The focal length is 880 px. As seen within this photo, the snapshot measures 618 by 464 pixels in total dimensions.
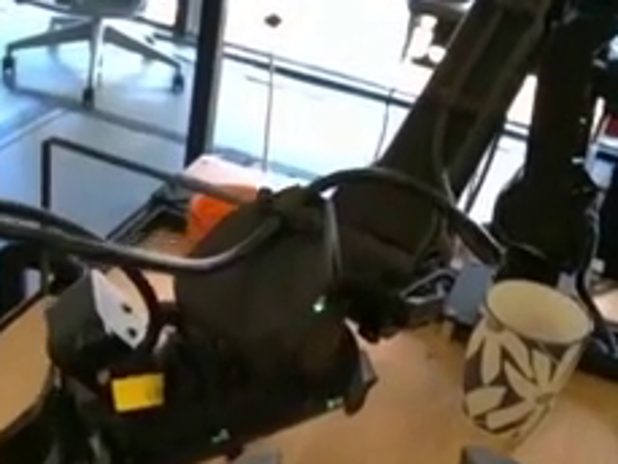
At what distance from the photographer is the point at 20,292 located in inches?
29.73

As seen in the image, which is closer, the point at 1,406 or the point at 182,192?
the point at 1,406

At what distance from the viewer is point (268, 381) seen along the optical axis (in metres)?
0.39

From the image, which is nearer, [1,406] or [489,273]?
[1,406]

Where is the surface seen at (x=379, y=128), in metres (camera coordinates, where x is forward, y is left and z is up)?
(3.130, -0.242, 0.356)

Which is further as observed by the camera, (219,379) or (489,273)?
(489,273)

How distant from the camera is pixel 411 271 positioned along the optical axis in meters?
0.43

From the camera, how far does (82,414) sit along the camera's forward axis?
382 millimetres

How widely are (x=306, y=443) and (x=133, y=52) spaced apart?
3144 mm

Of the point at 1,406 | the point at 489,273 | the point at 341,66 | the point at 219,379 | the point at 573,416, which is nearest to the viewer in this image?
the point at 219,379

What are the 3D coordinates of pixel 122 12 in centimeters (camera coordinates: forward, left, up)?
(340.7, 71.1, 82.7)

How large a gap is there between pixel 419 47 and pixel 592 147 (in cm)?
61.5

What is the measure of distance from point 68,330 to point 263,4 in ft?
10.88

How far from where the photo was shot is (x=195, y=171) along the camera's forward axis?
3.236 ft

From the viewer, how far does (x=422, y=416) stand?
707mm

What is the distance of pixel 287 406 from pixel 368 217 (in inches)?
4.18

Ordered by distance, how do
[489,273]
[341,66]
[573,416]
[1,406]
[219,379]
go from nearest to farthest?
1. [219,379]
2. [1,406]
3. [573,416]
4. [489,273]
5. [341,66]

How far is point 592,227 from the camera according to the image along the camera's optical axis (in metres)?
0.75

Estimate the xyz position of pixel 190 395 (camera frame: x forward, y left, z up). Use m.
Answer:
(0.384, 0.053, -0.073)

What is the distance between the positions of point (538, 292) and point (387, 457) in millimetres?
179

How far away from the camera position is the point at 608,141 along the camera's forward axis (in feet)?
3.91

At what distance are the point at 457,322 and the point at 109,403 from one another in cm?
49.4

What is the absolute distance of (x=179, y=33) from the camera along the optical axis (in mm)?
3547
